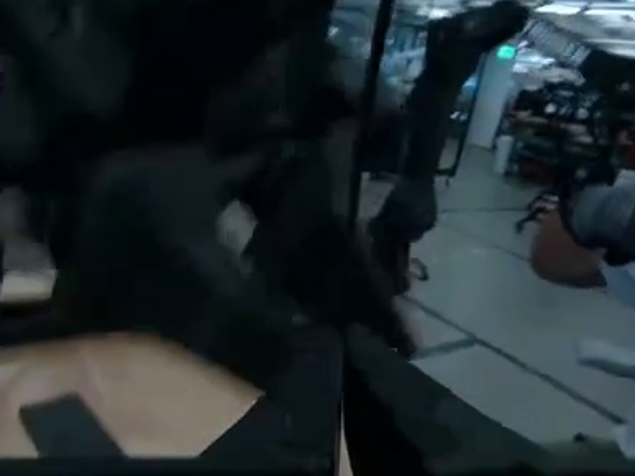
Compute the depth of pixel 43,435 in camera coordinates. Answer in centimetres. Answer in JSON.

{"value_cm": 42.0}

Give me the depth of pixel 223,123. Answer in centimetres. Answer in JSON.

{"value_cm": 16.9}

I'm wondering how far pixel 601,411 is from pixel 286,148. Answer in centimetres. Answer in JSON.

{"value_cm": 247.7}

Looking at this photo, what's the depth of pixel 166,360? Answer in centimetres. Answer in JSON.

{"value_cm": 56.8}

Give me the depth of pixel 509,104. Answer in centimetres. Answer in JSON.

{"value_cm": 418.6}

